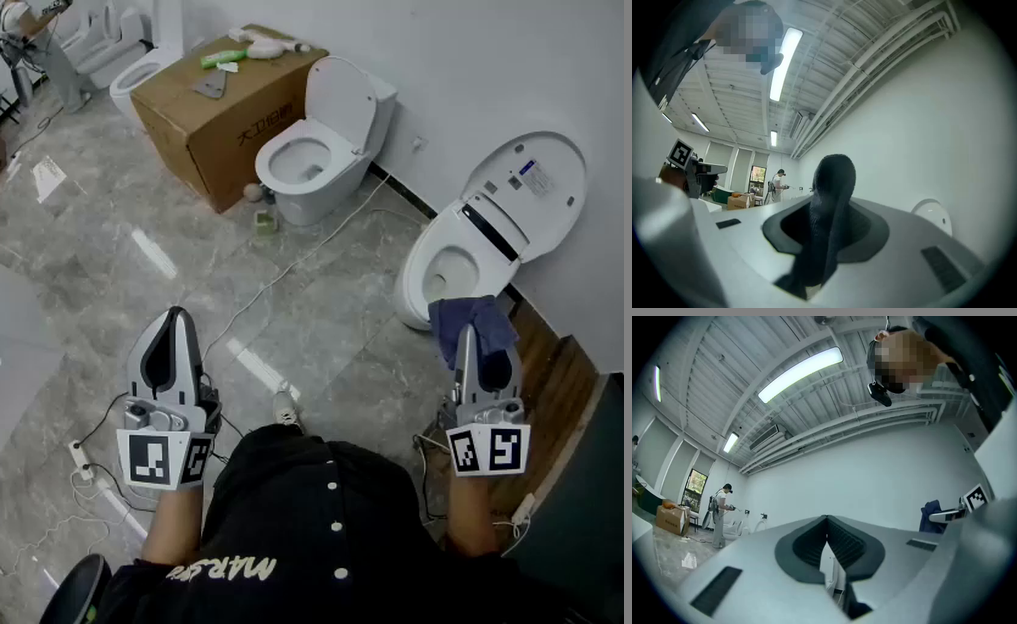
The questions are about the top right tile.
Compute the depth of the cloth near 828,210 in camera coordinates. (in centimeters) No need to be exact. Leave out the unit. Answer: 7
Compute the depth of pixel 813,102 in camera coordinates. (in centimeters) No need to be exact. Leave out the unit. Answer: 186
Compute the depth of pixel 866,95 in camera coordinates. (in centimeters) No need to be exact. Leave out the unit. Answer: 131
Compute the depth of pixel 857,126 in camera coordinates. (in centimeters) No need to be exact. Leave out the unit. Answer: 140
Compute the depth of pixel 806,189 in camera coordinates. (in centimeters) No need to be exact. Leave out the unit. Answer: 298
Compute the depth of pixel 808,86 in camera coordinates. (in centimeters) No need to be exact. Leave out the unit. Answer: 150
